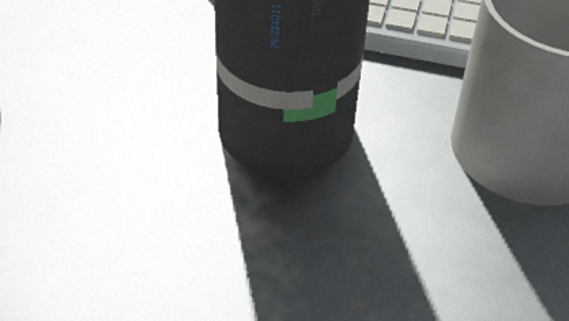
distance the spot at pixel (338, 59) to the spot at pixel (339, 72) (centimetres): 0.9
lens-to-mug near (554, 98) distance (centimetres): 39.9
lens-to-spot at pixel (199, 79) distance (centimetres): 50.9
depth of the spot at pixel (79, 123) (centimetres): 48.0
